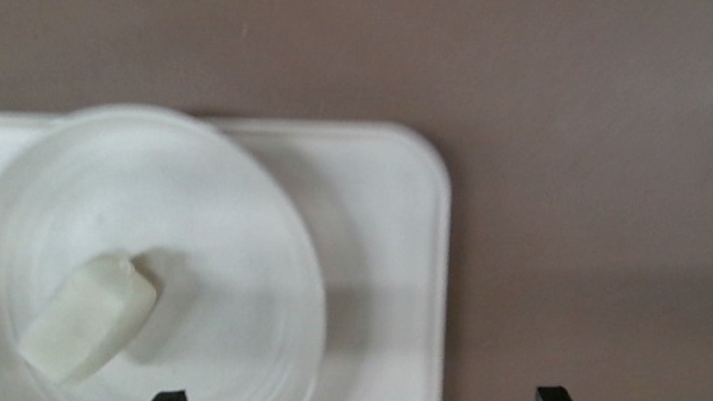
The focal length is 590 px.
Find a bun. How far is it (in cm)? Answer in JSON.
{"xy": [88, 317], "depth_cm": 27.5}
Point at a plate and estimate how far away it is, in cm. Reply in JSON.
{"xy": [217, 198], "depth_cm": 30.5}
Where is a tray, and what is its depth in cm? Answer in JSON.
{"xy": [391, 273], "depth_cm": 29.6}
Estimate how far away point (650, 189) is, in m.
0.280
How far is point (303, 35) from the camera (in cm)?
29.7
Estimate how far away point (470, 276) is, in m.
0.294
